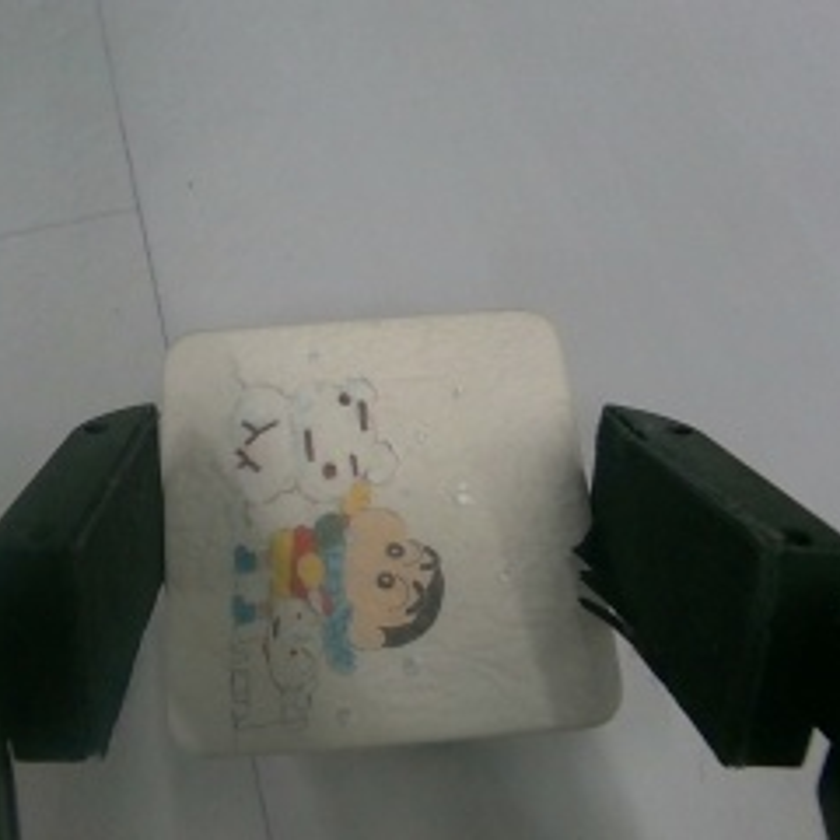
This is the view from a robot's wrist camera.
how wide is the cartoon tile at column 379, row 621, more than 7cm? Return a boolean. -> False
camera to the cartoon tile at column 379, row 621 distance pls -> 8.2cm.
